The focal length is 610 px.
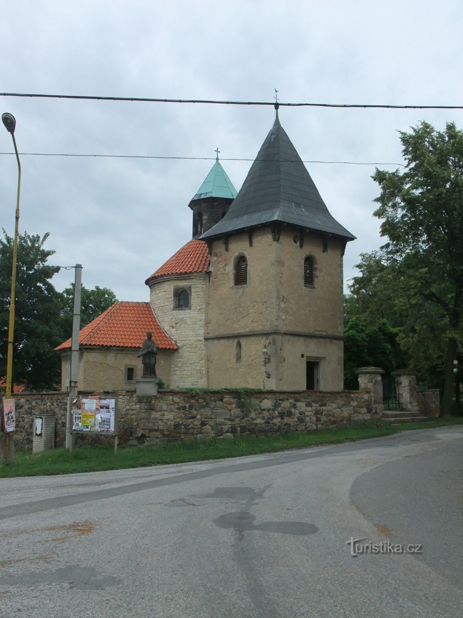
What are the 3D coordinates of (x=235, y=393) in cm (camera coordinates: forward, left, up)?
(1947, -13, -267)

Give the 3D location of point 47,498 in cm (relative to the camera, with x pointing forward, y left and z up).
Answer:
(981, 294, -303)

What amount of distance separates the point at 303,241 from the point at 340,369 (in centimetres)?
569

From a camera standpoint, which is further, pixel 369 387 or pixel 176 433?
pixel 369 387

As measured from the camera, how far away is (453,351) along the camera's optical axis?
2603 centimetres

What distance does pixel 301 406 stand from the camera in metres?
20.9

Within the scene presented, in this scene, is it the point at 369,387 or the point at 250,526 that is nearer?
the point at 250,526

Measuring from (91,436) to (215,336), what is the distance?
8970 millimetres

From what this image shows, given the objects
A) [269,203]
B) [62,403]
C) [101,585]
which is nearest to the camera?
[101,585]

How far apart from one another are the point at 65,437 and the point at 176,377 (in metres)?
7.18

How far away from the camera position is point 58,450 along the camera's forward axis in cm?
1838

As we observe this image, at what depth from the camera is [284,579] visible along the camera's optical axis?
201 inches

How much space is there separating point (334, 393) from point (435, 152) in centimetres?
1142

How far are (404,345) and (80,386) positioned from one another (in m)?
14.2

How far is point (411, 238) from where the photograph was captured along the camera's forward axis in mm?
26828

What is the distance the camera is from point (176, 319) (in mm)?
28328

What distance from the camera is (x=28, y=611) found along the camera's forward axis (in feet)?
14.4

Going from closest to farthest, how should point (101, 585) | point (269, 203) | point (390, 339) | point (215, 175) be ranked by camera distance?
point (101, 585) < point (269, 203) < point (215, 175) < point (390, 339)

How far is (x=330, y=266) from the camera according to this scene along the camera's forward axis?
26.8 meters

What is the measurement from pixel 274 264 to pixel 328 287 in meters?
3.22

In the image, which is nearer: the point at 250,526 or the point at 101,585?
the point at 101,585

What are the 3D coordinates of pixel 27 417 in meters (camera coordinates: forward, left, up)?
(24.22, 8.06, -4.27)

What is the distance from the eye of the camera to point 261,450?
56.2 feet
